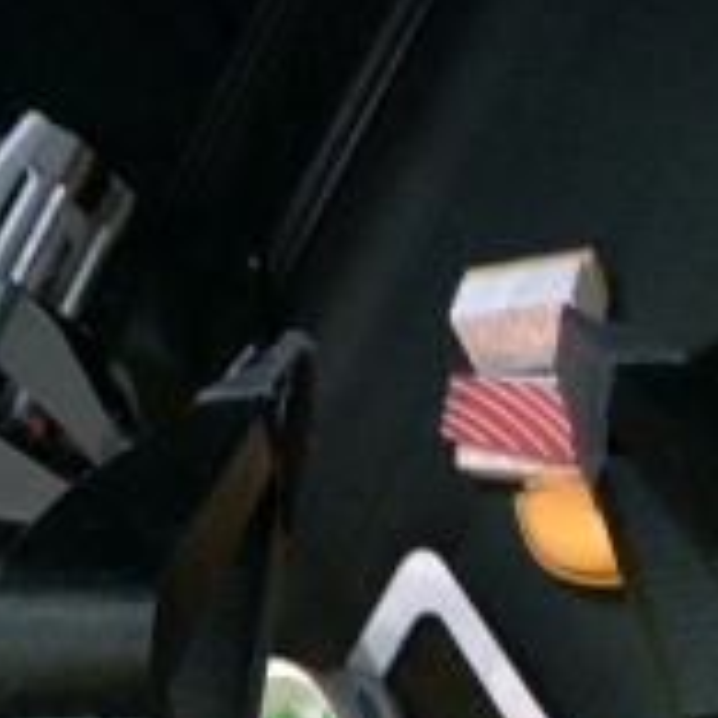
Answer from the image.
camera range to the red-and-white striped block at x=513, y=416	351 millimeters
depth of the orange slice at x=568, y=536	325 millimeters
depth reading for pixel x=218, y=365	513 millimeters
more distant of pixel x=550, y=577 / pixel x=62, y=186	pixel x=550, y=577
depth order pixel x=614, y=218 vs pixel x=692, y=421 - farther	pixel x=614, y=218
